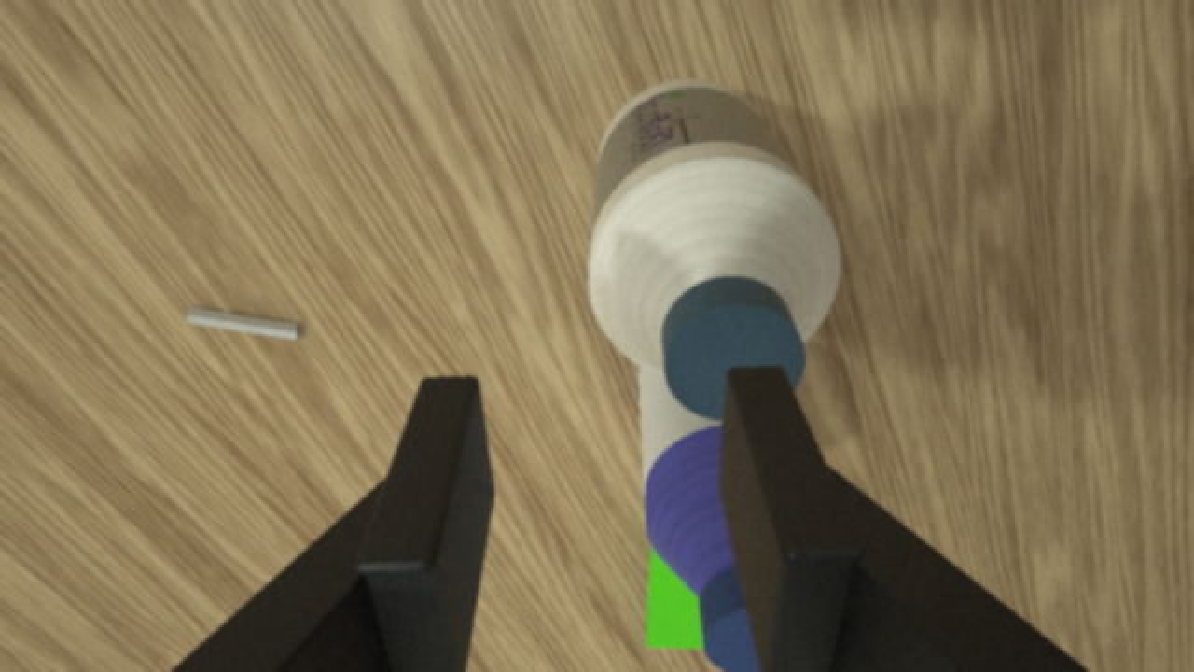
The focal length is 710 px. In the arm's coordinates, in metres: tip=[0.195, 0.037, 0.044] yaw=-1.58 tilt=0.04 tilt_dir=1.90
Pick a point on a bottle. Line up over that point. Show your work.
Bottle: at (706, 241)
Where the gripper would land: (610, 224)
Offset right in the picture ~ 0.022 m
Offset up in the picture ~ 0.002 m
Picture right, in the arm's axes = (cos(yaw), sin(yaw)) = (cos(-1.58), sin(-1.58)) = (-0.009, -1.000)
Picture up, in the arm's axes = (-sin(yaw), cos(yaw)) = (1.000, -0.009)
Move = offset right * picture right + offset up * picture up = 0.022 * (-0.009, -1.000) + 0.002 * (1.000, -0.009) = (0.002, -0.022) m
New position = tip + move = (0.195, 0.037) + (0.002, -0.022) = (0.197, 0.015) m
Distance to move = sqrt(0.002**2 + (-0.022)**2) = 0.022 m
Lined up before the move (within 0.02 m)? 0.022 >= 0.02, so no
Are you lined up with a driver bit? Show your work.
Driver bit: at (245, 323)
Where the gripper would land: (610, 224)
Offset right in the picture ~ -0.156 m
Offset up in the picture ~ -0.077 m
Picture right, in the arm's axes = (cos(yaw), sin(yaw)) = (cos(-1.58), sin(-1.58)) = (-0.009, -1.000)
Picture up, in the arm's axes = (-sin(yaw), cos(yaw)) = (1.000, -0.009)
Move = offset right * picture right + offset up * picture up = -0.156 * (-0.009, -1.000) + (-0.077) * (1.000, -0.009) = (-0.076, 0.157) m
New position = tip + move = (0.195, 0.037) + (-0.076, 0.157) = (0.119, 0.194) m
Distance to move = sqrt((-0.076)**2 + 0.157**2) = 0.174 m
Lined up (within 0.02 m)? 0.174 >= 0.02, so no
